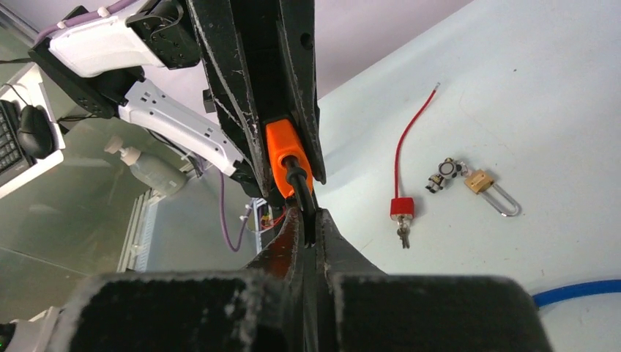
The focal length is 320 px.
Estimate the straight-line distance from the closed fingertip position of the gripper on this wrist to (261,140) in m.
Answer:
0.050

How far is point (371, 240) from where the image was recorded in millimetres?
493

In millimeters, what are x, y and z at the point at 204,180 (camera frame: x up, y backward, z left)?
(-7, -856, 295)

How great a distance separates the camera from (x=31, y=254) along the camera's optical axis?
1.450 meters

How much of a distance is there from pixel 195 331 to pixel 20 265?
194.3 cm

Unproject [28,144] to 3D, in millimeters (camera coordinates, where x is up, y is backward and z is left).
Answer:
(63, -595, 543)

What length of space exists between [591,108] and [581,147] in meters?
0.065

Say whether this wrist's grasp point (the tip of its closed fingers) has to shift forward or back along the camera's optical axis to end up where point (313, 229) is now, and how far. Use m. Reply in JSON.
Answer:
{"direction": "back", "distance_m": 0.032}

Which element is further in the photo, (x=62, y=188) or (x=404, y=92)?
(x=62, y=188)

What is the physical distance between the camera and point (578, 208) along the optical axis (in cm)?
37.1

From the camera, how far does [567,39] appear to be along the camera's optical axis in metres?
0.504

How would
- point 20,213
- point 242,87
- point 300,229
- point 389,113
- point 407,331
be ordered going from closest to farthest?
1. point 407,331
2. point 300,229
3. point 242,87
4. point 389,113
5. point 20,213

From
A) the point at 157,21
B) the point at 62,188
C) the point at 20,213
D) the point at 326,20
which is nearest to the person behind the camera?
the point at 157,21

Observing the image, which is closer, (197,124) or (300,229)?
(300,229)

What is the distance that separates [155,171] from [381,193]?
0.610 metres

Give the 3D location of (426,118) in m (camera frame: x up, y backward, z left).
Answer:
(0.106, -0.570, -0.206)

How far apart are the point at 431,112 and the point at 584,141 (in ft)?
0.740

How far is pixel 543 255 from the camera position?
363mm

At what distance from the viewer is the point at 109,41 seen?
336 millimetres

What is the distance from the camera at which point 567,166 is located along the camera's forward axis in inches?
15.83

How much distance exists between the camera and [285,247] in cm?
9.4

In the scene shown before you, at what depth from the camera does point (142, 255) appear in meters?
0.810

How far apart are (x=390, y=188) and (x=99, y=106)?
0.455 metres

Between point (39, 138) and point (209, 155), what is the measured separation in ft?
1.182

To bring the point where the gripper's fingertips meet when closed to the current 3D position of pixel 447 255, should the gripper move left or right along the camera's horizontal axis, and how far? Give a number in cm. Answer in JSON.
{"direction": "right", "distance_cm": 18.1}

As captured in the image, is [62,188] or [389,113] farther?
[62,188]

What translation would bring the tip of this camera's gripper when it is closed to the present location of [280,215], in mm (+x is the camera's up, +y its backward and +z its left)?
(-58, -475, 65)
